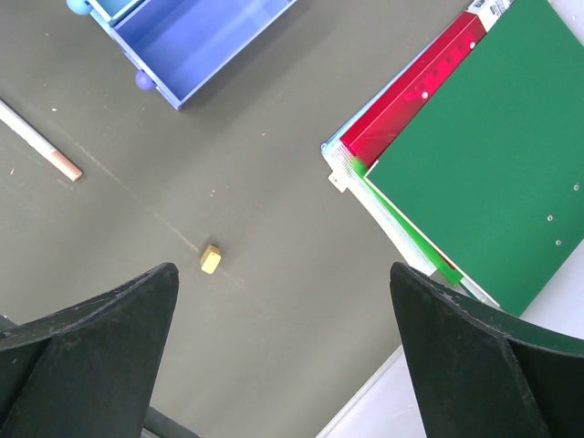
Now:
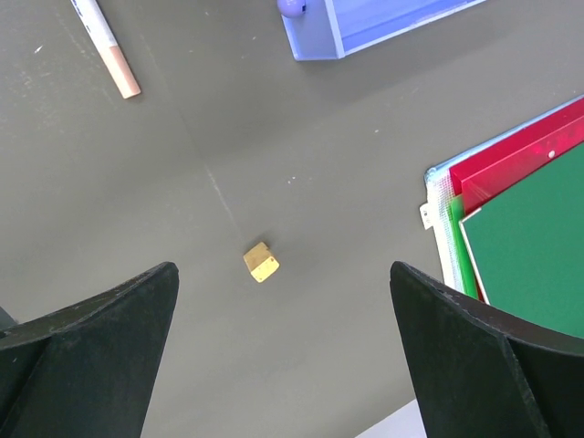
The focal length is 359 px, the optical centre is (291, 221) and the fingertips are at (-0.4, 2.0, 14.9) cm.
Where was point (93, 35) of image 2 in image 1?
[39, 150]
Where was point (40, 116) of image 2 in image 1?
[28, 211]
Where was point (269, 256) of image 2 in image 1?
[211, 252]
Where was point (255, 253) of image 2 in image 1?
[206, 254]
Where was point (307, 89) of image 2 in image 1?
[196, 126]
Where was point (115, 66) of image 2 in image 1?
[59, 163]
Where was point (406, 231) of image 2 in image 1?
[326, 198]
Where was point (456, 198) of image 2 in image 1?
[355, 159]
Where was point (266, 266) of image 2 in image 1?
[210, 260]
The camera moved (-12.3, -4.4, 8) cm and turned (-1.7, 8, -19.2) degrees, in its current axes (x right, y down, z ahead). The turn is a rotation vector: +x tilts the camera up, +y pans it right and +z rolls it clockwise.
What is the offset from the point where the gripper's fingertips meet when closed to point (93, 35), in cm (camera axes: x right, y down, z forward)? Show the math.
Match in image 1: (39, 150)
Lens distortion: small
Without the rotation = (39, 150) rotated by (1.7, -8, 19.2) degrees = (-1, 32)
Shift in x = -1 - 93 = -94 px
Pixels from centre = -1 - 291 = -292 px
Depth = (focal length * move right - pixels from centre * move ahead) / shift = (359 * (-12.3) - (-292) * 8) / (-94) = (-4415.7 - (-2336)) / (-94) = -2079.7 / (-94) = 22.1 cm
Right of the camera ~ -12.4 cm
Down from the camera ~ -11.7 cm
From the fingertips = (right, down, depth) - fingertips = (-12.4, -11.7, 22.1) - (-0.4, 2.0, 14.9) = (-12.0, -13.7, 7.2) cm
Between the fingers? no
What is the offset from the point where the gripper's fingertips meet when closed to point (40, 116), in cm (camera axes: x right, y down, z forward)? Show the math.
Match in image 1: (28, 211)
Lens distortion: small
Without the rotation = (28, 211) rotated by (1.7, -8, 19.2) degrees = (-36, 93)
Shift in x = -36 - 40 = -76 px
Pixels from centre = -36 - 291 = -327 px
Depth = (focal length * move right - pixels from centre * move ahead) / shift = (359 * (-12.3) - (-327) * 8) / (-76) = (-4415.7 - (-2616)) / (-76) = -1799.7 / (-76) = 23.7 cm
Right of the camera ~ -16.9 cm
Down from the camera ~ -7.1 cm
From the fingertips = (right, down, depth) - fingertips = (-16.9, -7.1, 23.7) - (-0.4, 2.0, 14.9) = (-16.5, -9.1, 8.8) cm
Between the fingers? no
